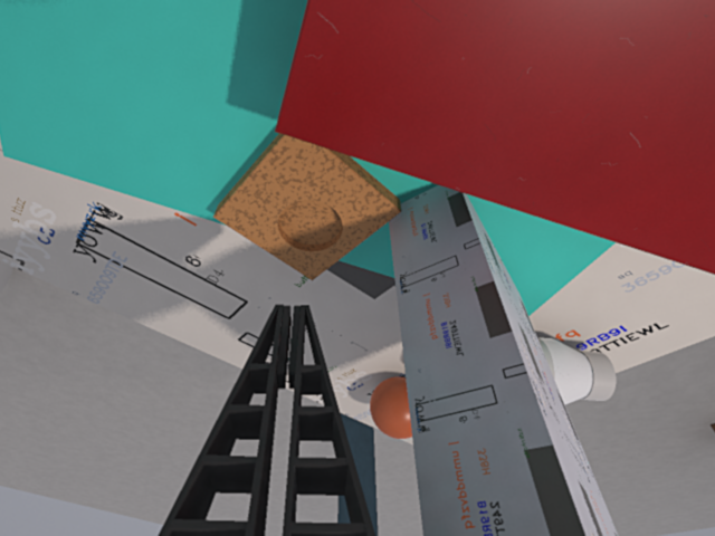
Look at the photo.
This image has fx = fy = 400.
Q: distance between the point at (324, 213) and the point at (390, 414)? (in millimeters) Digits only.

156

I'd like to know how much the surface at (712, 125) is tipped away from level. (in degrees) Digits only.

0

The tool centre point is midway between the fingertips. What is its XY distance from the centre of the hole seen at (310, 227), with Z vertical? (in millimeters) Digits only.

13

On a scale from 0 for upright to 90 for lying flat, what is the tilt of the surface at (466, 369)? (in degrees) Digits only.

0

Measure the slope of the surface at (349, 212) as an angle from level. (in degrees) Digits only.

0

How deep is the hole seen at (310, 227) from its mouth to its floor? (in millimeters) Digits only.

5

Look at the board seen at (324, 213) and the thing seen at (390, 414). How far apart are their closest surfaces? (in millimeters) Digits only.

113

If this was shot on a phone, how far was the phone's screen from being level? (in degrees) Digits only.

44

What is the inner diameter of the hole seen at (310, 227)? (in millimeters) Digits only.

32

